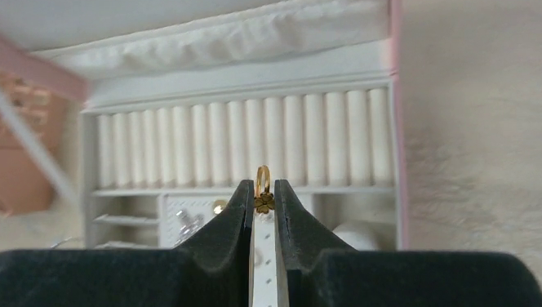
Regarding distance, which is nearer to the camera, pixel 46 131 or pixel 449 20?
pixel 449 20

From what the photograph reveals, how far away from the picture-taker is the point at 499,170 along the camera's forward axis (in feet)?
0.831

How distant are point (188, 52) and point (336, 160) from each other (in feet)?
0.359

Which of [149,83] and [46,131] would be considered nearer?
[149,83]

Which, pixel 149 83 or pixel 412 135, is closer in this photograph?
pixel 149 83

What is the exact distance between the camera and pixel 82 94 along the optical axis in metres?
0.264

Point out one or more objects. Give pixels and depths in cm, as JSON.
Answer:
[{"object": "clover charm", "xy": [264, 190], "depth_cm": 14.3}]

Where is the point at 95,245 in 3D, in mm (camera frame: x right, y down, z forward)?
(-133, 69, 265)

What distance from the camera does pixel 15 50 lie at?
215 millimetres

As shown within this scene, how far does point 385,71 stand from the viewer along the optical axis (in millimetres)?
202

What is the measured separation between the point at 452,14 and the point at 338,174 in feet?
0.519

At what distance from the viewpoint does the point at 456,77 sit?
0.263m

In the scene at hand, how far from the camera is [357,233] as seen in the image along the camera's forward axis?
0.669 feet

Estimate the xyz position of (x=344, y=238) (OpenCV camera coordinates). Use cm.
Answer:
(4.1, 4.8, 20.1)

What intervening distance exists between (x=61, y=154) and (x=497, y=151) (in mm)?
408

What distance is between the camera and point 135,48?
206 mm

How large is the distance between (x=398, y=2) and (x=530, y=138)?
156 mm

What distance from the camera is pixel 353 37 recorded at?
0.198 meters
